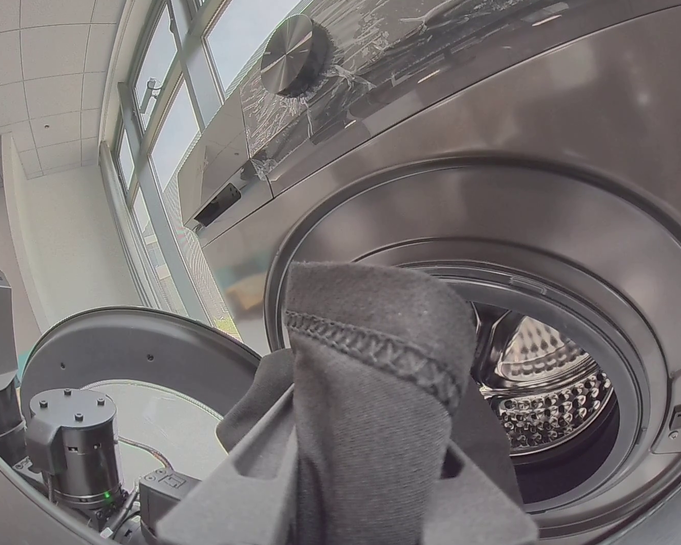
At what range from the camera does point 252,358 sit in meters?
0.311

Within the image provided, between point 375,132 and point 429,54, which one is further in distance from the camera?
point 375,132

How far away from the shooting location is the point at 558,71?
8.0 centimetres

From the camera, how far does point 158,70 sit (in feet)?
4.756

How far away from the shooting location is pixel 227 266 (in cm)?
32.8

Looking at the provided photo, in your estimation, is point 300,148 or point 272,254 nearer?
point 300,148

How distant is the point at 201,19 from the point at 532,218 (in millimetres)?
1859

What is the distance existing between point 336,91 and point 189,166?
0.263m

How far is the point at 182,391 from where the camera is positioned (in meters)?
0.278

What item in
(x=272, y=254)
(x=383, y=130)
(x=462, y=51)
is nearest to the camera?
(x=462, y=51)

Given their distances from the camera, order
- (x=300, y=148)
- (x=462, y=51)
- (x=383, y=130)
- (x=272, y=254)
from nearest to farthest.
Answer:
(x=462, y=51) → (x=383, y=130) → (x=300, y=148) → (x=272, y=254)

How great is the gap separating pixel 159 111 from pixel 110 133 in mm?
1980

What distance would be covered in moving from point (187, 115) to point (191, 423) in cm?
196.5

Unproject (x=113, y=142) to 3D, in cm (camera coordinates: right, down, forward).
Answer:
(-321.0, -172.6, 273.4)

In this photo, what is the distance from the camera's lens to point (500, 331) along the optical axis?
44.9 cm

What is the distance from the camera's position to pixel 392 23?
0.106 metres

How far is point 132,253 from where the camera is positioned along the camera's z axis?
290.3 centimetres

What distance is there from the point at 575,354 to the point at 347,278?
1.849 feet

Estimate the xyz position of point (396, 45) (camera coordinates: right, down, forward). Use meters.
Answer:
(0.030, -0.120, 0.110)

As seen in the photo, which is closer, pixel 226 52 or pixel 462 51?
pixel 462 51

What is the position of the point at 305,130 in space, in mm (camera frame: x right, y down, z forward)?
(-25, -100, 171)

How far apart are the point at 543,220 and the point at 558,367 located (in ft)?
1.534

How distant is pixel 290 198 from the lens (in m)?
0.212
